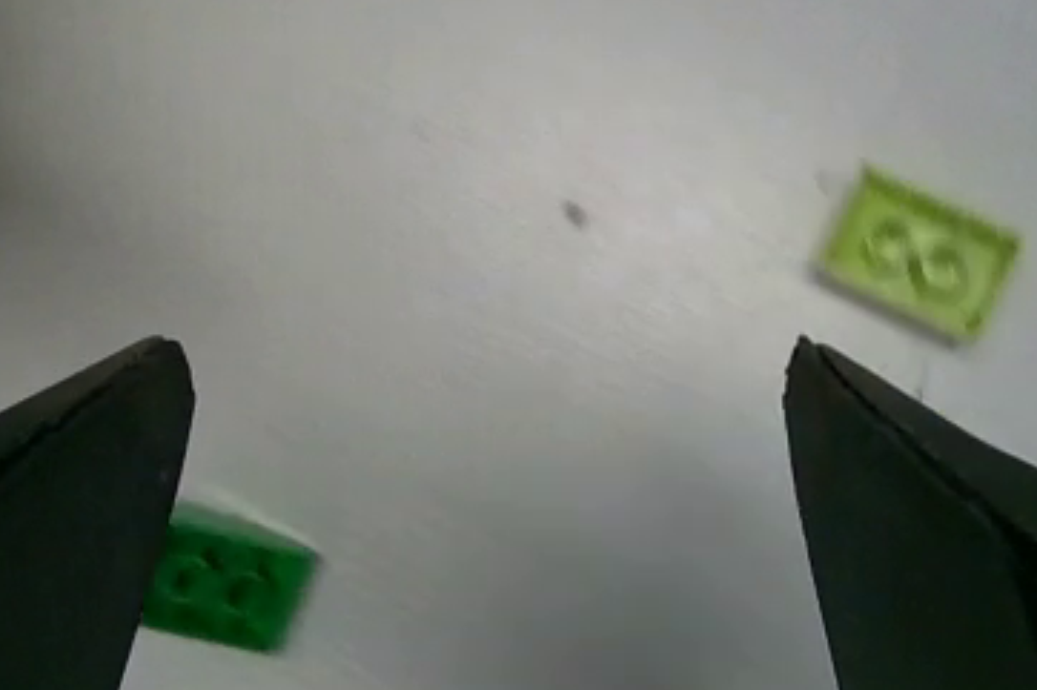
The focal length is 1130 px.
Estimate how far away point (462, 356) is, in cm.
33.5
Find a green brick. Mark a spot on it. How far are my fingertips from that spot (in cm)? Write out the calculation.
Where the fingertips would meet: at (486, 368), depth ~ 14.9 cm
Green brick: at (906, 247), depth ~ 31.3 cm
Forward = object depth - fingertip depth = 31.3 - 14.9 = 16.4 cm
Right of the fingertips ~ 11.0 cm
Down from the fingertips ~ -1.5 cm
Straight-line distance = sqrt(forward**2 + right**2 + down**2) = sqrt(16.4**2 + 11.0**2 + (-1.5)**2) = 19.8 cm
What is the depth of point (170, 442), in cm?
14.3
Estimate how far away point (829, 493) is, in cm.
13.2
